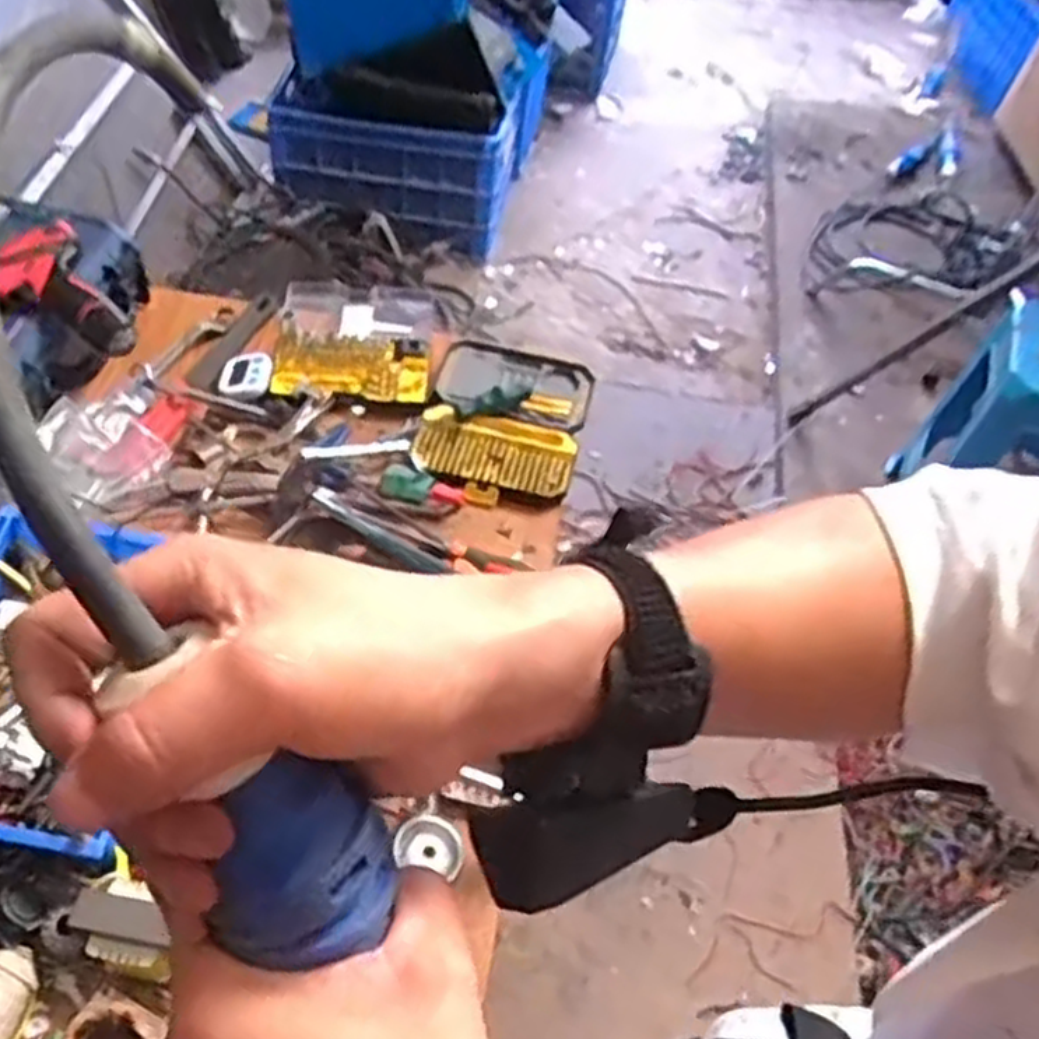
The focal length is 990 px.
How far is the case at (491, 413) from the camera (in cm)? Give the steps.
Endpoints: (423, 410), (578, 450)
Physical size ≈ 19.2 cm
Size in pixels = √((578 - 423)² + (450 - 410)²) = 160 px
Distance from the camera = focal length × physical size / size in pixels = 990 × 19.2 / 160 = 118.8 cm
